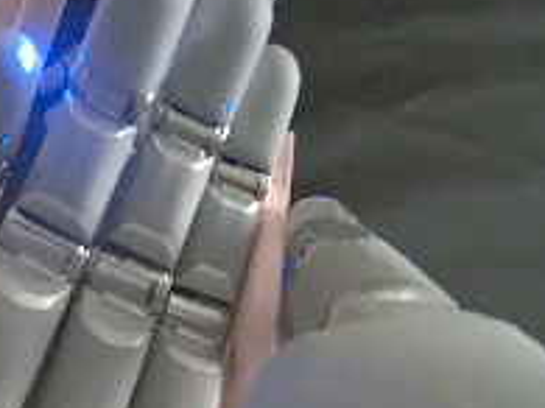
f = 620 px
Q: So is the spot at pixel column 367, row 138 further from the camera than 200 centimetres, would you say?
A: Nope.
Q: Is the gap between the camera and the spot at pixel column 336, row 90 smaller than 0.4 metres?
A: Nope.
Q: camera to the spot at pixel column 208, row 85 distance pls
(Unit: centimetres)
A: 11.0 centimetres.
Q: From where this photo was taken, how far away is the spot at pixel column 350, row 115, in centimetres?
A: 84.5 centimetres.
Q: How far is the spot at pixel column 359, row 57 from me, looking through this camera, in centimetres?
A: 88.8 centimetres.
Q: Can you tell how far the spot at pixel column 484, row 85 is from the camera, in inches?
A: 36.7 inches.
